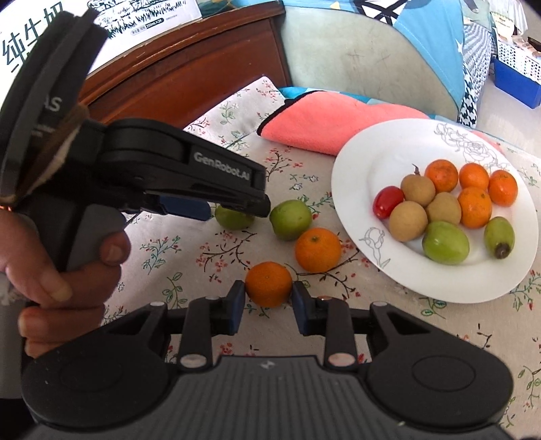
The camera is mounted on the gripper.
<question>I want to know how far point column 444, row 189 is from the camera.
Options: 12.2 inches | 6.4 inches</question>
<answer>6.4 inches</answer>
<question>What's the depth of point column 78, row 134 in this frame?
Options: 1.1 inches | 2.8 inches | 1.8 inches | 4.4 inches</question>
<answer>2.8 inches</answer>
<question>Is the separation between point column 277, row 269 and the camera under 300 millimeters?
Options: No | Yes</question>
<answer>Yes</answer>
